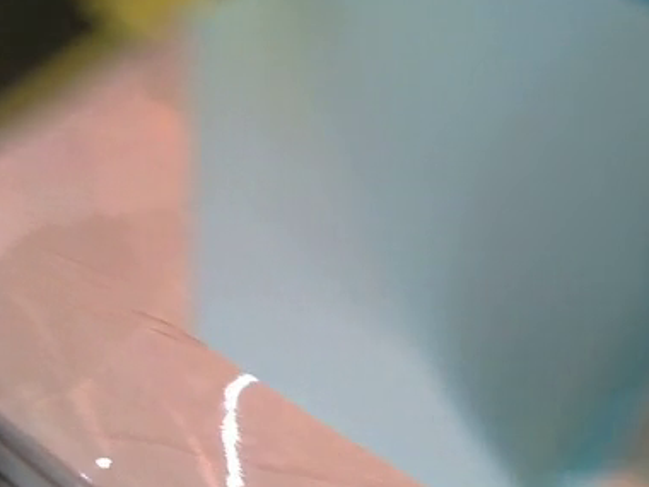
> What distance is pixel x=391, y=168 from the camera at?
10.6 centimetres
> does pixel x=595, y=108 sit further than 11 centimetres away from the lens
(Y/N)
N
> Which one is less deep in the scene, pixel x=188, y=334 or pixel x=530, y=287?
pixel x=530, y=287
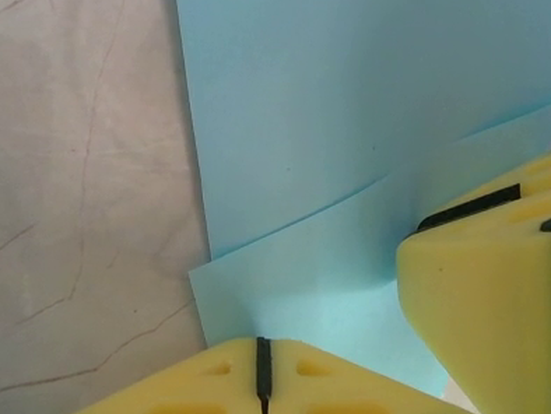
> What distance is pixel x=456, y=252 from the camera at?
8.3 centimetres
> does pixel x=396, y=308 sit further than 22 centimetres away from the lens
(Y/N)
N
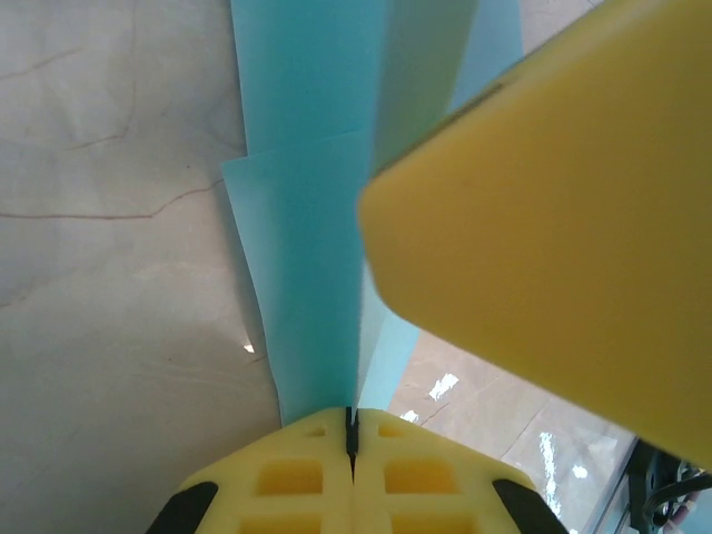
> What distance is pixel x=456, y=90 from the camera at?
11.8 centimetres
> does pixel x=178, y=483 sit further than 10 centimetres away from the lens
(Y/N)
N
